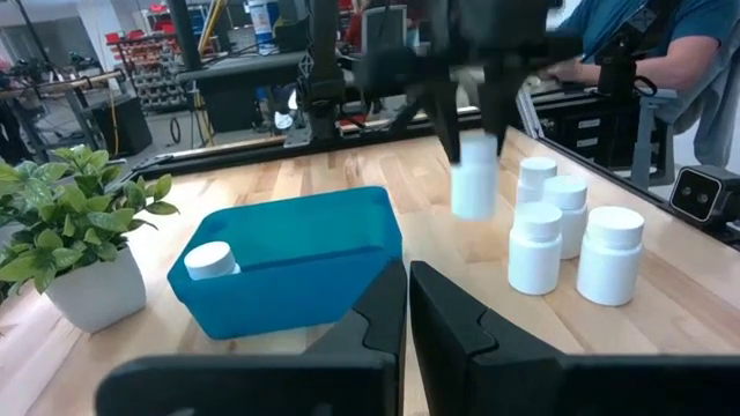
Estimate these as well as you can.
Need to know how long the bottle @ (613, 238) is before moving on.
Answer:
approx. 3.1 inches
Tell which is farther away: the bottle @ (613, 238) or the white pot @ (96, 295).
Answer:
the white pot
